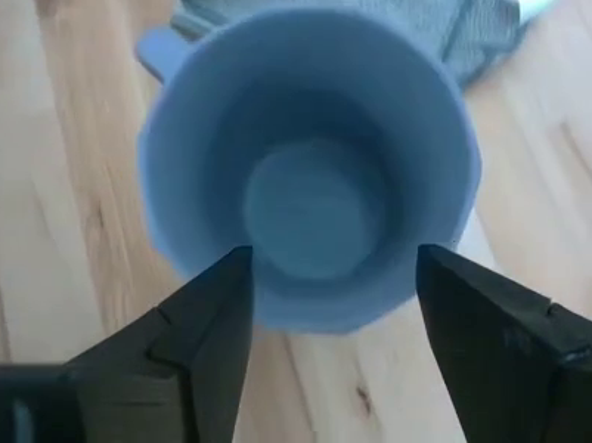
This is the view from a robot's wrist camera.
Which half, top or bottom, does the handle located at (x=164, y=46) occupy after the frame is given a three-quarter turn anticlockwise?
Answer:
Top.
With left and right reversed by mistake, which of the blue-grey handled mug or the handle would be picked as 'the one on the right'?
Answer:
The handle.
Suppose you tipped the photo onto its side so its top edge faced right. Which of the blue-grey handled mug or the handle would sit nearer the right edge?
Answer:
The handle.
